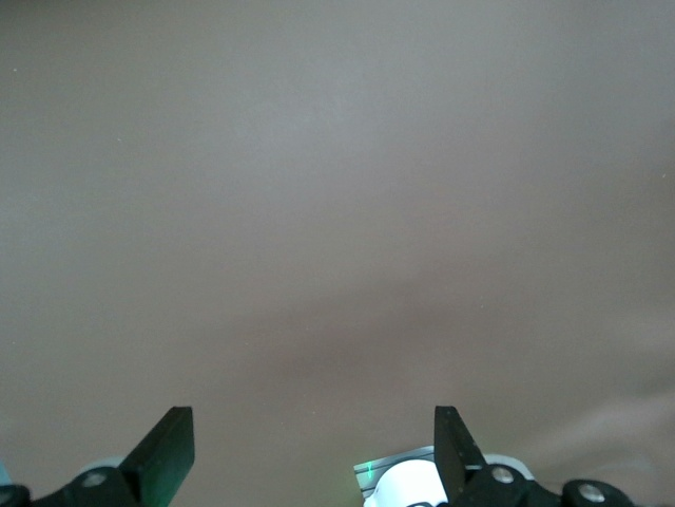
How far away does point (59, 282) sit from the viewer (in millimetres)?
647

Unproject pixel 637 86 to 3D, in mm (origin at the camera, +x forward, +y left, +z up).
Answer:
(612, -448, 259)

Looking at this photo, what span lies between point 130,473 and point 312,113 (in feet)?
1.863

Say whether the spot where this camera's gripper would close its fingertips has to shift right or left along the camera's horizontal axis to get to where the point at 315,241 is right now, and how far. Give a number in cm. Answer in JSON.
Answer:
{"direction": "left", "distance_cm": 2.9}

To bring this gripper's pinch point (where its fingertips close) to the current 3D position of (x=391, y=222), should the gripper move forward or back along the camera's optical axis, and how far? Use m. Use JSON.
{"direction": "forward", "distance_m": 0.477}

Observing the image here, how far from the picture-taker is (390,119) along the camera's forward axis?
0.613 metres

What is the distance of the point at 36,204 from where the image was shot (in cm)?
62.4

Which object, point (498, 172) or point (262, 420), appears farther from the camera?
point (262, 420)

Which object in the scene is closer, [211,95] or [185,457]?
[185,457]

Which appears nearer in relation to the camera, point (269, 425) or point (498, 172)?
point (498, 172)

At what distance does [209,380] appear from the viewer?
68.3cm

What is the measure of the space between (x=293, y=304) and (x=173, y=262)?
0.201 metres

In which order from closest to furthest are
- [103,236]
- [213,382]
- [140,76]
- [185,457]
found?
1. [185,457]
2. [140,76]
3. [103,236]
4. [213,382]

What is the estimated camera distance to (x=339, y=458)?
714 mm

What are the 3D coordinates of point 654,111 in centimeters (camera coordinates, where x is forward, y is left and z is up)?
(61.9, -47.9, 22.4)

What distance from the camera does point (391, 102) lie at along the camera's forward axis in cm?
60.9

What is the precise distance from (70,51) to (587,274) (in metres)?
0.863

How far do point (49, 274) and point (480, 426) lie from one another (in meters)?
0.759

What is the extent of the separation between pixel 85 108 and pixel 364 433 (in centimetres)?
68.1

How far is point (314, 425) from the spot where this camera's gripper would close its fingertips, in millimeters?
584

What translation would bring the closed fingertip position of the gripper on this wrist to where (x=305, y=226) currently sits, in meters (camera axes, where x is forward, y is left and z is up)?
(0.475, 0.045, 0.111)

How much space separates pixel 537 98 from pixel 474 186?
0.159 m

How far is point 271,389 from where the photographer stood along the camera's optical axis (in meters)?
0.688

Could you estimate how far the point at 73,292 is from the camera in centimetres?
65.0

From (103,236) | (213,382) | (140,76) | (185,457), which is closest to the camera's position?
(185,457)

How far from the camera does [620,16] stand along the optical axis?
594 mm

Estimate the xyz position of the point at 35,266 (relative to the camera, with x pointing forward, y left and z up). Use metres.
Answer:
(0.642, 0.484, -0.014)
